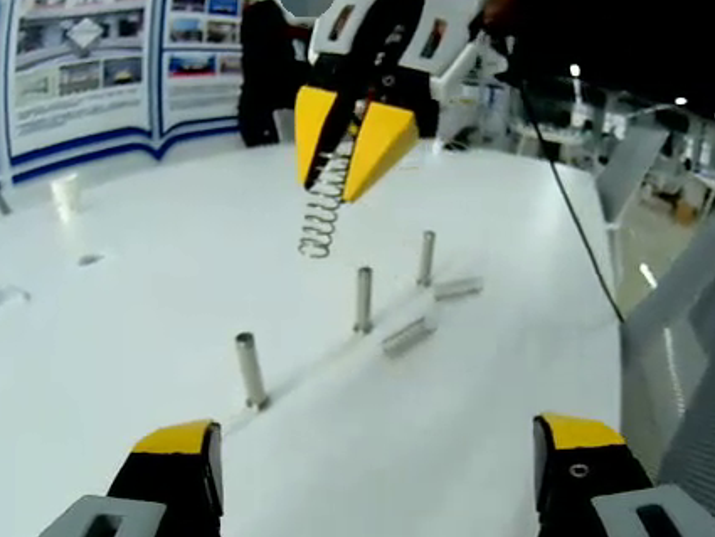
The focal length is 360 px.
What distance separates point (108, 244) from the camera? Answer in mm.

440 mm from the camera.

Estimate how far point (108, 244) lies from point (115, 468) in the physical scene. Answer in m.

It comes to 0.395 m.

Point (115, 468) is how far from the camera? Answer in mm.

Approximately 156 mm.

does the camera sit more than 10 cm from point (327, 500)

yes

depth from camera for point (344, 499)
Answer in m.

Estimated at 0.164 m.

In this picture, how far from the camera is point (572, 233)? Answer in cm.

Around 54.8 cm.

